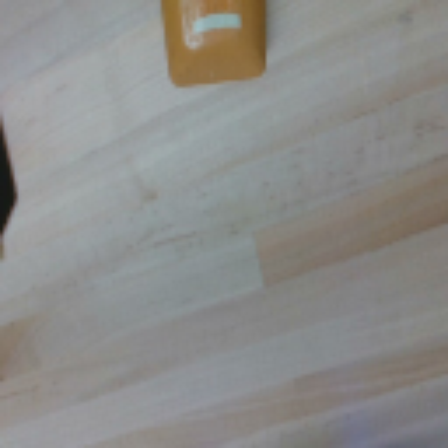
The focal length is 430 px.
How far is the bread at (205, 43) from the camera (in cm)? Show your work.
Real size ≈ 4.3 cm
Endpoints: (166, 43), (264, 43)
Size in pixels = 264 − 166 = 98 px
Distance = focal length × real size / size in pixels = 430 × 4.3 / 98 = 18.9 cm
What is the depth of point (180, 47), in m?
0.189
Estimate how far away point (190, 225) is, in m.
0.259
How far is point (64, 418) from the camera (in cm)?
33.0
